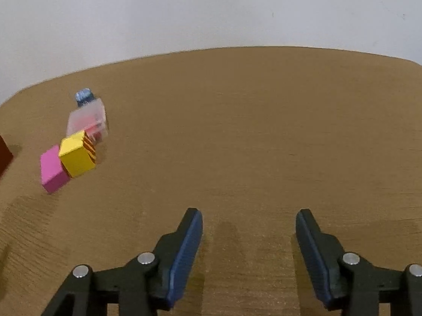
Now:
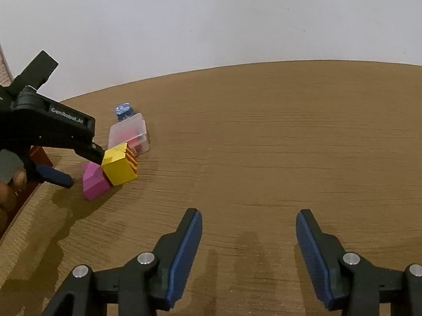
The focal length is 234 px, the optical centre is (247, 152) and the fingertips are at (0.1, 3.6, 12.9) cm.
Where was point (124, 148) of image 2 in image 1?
[82, 136]
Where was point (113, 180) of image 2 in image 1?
[71, 170]
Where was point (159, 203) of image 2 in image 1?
[120, 193]
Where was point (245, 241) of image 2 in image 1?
[221, 231]
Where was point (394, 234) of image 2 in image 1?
[367, 225]
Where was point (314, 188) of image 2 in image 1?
[285, 177]
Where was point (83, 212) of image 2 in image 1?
[41, 204]
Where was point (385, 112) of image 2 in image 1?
[356, 100]
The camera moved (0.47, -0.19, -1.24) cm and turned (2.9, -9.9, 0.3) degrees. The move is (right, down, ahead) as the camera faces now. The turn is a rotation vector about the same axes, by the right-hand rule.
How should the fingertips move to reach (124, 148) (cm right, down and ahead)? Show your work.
In image 1: (82, 136)
Lens distortion: too large to triangulate
Depth by eye ≈ 22.8 cm
Right of the camera ≈ -13.3 cm
Down from the camera ≈ -0.4 cm
Offset = (right, down, depth) - fingertips = (-13.3, -0.4, 22.8) - (0.1, 3.6, 12.9) = (-13.4, -4.0, 9.9) cm
Between the fingers? no
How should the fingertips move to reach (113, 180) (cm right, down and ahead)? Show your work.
In image 1: (71, 170)
Lens distortion: too large to triangulate
Depth by eye ≈ 22.4 cm
Right of the camera ≈ -14.7 cm
Down from the camera ≈ 3.0 cm
Offset = (right, down, depth) - fingertips = (-14.7, 3.0, 22.4) - (0.1, 3.6, 12.9) = (-14.8, -0.6, 9.5) cm
Between the fingers? no
